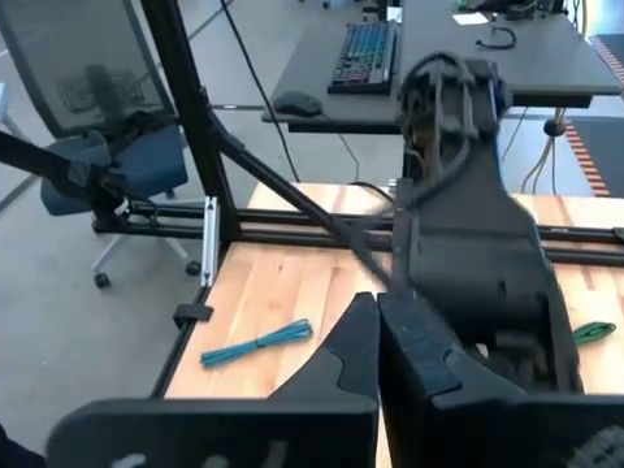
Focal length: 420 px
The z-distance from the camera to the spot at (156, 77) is 1.76 m.
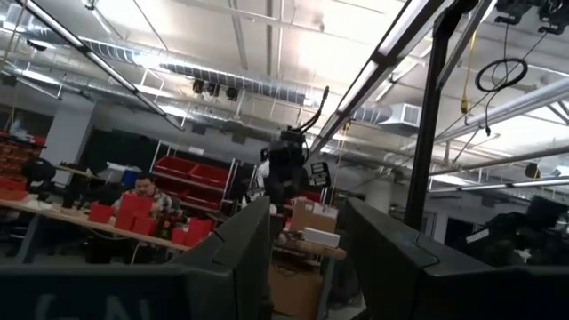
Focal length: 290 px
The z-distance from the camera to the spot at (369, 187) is 4.91 m.
